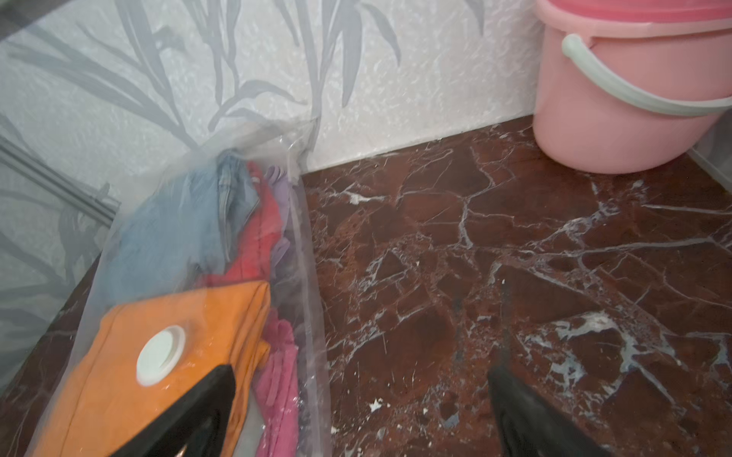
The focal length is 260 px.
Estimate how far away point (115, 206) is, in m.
0.700
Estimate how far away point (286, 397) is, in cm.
28.9
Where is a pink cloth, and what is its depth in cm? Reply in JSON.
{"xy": [275, 391], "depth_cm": 29.0}
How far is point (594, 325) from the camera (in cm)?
25.5
